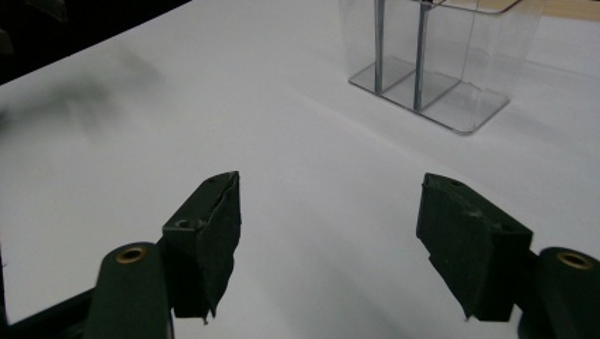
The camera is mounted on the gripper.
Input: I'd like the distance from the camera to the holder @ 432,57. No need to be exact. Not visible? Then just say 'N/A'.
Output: 20 centimeters
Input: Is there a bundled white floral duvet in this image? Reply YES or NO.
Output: NO
